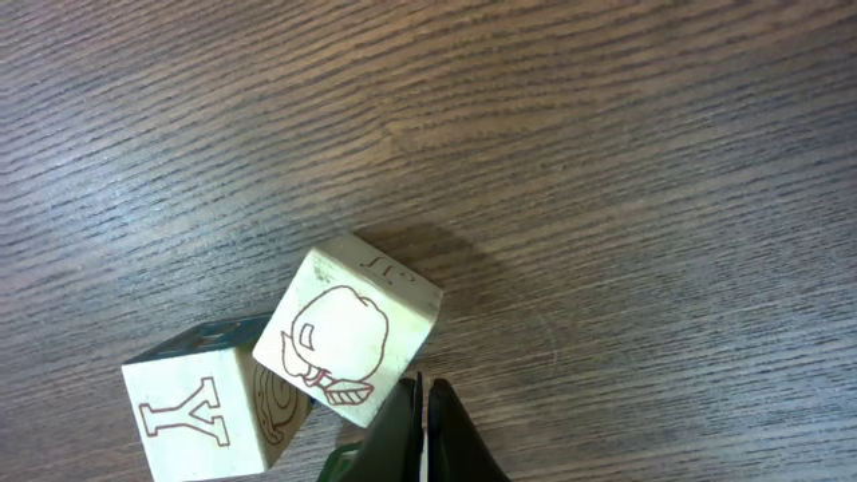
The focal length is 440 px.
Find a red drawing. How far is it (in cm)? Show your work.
Position in the image: (335, 342)
Edge pixels: (298, 314), (375, 370)
Size in pixels = sqrt((375 - 298)^2 + (370 - 314)^2) = 95 px
Physical size: about 2.0 cm
Distance from the camera = focal length * physical size / size in pixels = 440 * 2.0 / 95 = 9.3 cm
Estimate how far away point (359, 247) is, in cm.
10.8
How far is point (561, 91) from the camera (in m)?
0.11
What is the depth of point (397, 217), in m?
0.12
